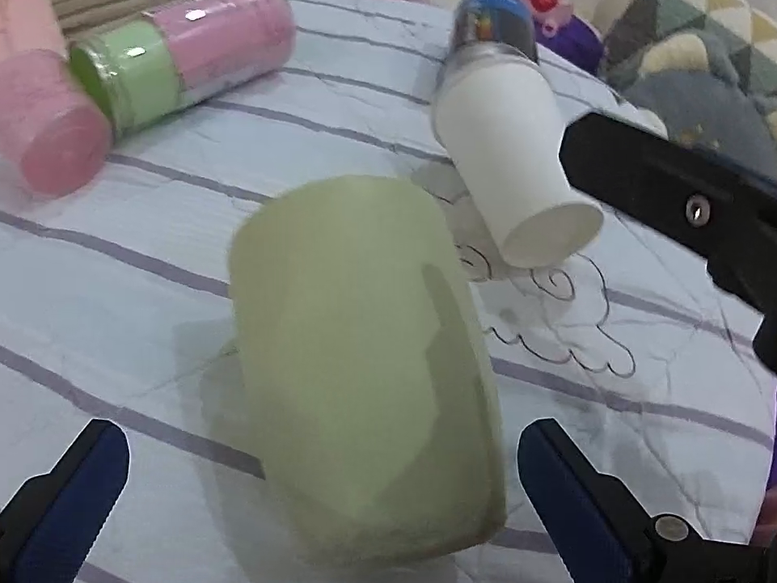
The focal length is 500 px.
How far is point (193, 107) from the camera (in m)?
0.29
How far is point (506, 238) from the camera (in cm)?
20.5
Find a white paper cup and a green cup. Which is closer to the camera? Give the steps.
White paper cup: pixel (499, 122), depth: about 21.0 cm
Green cup: pixel (360, 340), depth: about 12.2 cm
Compare the depths: 12.2 < 21.0
Closer to the camera: green cup
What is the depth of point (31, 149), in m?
0.21
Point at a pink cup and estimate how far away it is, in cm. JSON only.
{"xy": [31, 115], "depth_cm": 20.7}
